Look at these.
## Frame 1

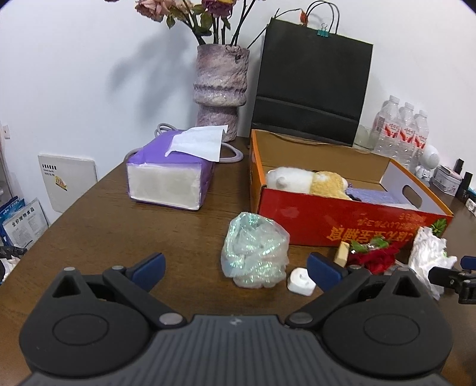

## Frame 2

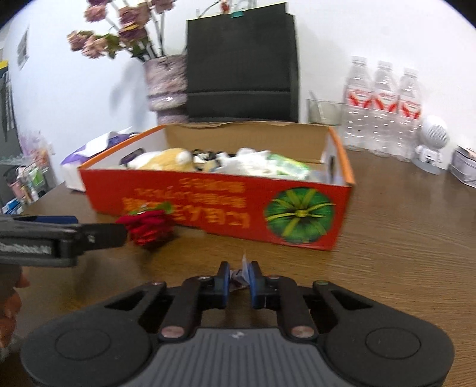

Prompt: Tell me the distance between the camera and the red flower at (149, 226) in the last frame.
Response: I'd estimate 19.2 centimetres.

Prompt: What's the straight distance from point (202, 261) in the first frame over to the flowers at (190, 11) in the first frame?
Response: 50.6 centimetres

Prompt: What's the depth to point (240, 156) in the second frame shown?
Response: Estimated at 24.9 centimetres.

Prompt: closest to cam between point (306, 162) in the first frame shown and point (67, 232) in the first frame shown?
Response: It looks like point (67, 232) in the first frame shown is nearer.

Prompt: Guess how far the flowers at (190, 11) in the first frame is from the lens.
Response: Close to 35.4 centimetres.

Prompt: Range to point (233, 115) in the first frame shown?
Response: I'd estimate 51.5 centimetres.

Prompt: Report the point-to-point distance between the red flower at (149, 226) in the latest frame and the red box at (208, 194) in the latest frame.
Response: Somewhere around 6.3 centimetres.

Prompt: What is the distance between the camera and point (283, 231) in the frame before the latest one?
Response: About 19.4 centimetres.

